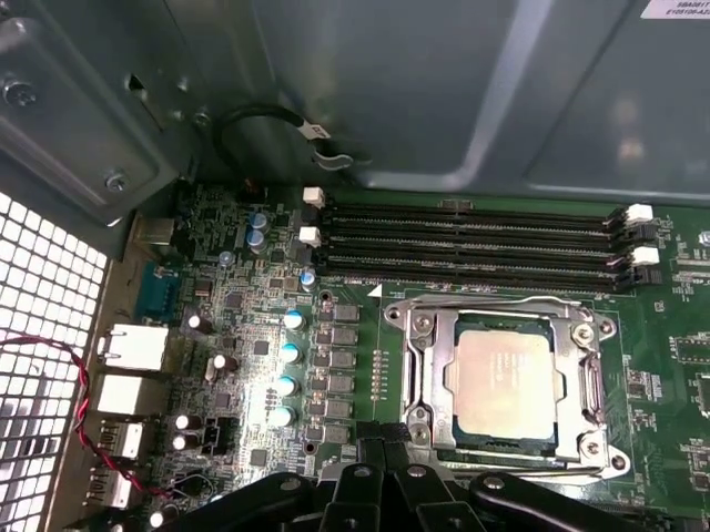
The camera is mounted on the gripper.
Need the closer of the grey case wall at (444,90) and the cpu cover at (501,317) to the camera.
Comparing how far the grey case wall at (444,90) and the cpu cover at (501,317) are from the camera, the nearer is the grey case wall.
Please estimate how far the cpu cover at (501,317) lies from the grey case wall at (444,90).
Measured point to point, the cpu cover at (501,317) and the grey case wall at (444,90) are 9.9 cm apart.
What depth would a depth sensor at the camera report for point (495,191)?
The distance from the camera to point (495,191) comes out to 21.5 cm.
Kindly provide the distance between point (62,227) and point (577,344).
Point (62,227) and point (577,344) are 20.5 cm apart.
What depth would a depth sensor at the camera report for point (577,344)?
The distance from the camera to point (577,344) comes out to 18.7 cm.
